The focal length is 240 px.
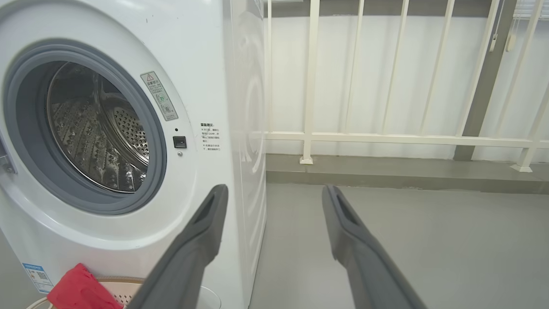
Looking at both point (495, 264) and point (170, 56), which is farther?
point (495, 264)

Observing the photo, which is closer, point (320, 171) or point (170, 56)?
point (170, 56)

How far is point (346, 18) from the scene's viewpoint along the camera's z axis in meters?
1.069

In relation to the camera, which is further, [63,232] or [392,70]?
[392,70]

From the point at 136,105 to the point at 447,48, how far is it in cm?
130.2

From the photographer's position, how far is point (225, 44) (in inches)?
13.07

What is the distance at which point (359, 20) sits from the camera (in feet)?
3.355

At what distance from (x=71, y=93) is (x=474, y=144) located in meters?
1.660

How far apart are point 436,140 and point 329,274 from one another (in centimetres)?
92.8

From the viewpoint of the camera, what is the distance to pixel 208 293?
508 millimetres

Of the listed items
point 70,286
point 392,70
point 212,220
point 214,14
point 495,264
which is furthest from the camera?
point 392,70

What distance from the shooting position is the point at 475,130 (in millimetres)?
1214

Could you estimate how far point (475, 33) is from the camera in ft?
3.463

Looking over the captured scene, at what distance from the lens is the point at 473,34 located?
1.056m

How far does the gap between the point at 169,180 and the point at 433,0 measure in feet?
4.173

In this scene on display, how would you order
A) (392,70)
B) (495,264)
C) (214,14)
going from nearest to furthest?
(214,14)
(495,264)
(392,70)

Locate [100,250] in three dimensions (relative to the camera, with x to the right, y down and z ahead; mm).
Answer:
(-375, 207, 494)

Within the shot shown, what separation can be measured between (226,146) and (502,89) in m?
1.418

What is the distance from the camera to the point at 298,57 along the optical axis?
112.4cm

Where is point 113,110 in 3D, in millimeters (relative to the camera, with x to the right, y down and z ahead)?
(-520, -142, 743)

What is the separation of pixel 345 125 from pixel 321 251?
66.0 centimetres

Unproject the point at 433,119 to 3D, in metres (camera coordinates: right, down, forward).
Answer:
(0.794, -0.178, 1.214)

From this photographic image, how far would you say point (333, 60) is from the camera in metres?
1.139
